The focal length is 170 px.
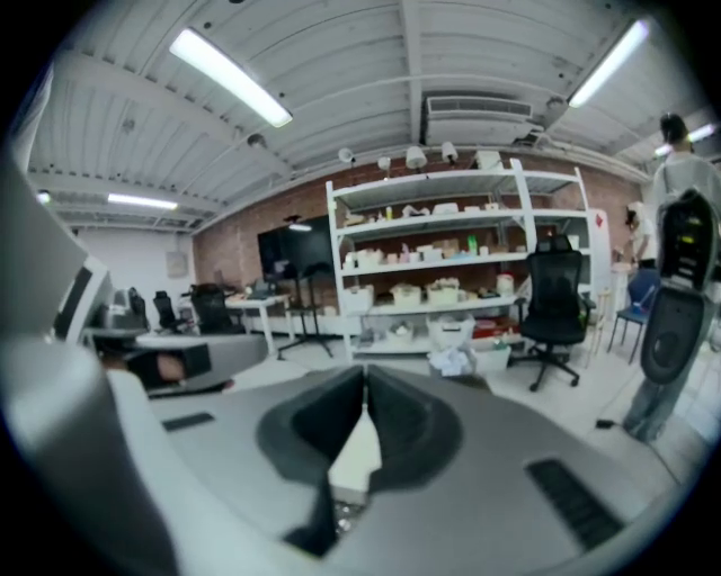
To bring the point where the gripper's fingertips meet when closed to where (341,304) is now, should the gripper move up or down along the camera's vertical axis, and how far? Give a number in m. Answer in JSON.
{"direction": "down", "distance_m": 0.146}

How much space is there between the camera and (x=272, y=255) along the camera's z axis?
2.119 meters

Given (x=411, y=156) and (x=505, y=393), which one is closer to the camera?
(x=505, y=393)

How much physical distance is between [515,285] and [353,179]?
2.575 m

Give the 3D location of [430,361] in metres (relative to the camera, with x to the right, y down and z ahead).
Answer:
(0.497, 0.573, 1.144)

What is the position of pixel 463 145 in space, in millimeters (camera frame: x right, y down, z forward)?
(1325, -1849, 1680)

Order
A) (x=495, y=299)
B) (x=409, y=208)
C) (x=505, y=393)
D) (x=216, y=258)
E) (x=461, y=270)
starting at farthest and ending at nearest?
(x=216, y=258)
(x=461, y=270)
(x=409, y=208)
(x=495, y=299)
(x=505, y=393)

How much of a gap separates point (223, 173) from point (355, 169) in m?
2.204

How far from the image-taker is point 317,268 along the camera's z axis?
200.8cm

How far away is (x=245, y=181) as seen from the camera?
2.438 meters

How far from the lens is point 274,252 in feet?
6.897

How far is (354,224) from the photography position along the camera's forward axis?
1.733 meters

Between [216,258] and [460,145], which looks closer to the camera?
[460,145]

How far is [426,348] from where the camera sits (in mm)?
1535

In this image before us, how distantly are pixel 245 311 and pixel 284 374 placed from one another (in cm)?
197.0

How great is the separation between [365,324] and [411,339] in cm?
73.2

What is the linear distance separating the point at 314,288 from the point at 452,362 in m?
2.033

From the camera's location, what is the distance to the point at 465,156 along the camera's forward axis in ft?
5.737

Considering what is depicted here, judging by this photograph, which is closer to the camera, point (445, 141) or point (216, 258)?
point (445, 141)

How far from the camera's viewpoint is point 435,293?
57.38 inches

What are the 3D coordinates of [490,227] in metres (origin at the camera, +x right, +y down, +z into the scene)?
(1.574, -0.705, 1.762)

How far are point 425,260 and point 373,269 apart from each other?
48.6cm

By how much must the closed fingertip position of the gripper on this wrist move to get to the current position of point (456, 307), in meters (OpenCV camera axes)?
(0.850, 0.158, 1.312)

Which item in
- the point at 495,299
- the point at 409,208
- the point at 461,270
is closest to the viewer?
the point at 495,299

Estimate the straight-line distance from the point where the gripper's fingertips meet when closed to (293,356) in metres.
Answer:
2.254

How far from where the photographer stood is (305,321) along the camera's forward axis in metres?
2.536

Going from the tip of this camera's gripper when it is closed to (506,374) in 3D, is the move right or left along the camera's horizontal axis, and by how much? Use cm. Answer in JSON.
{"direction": "right", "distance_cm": 120.1}
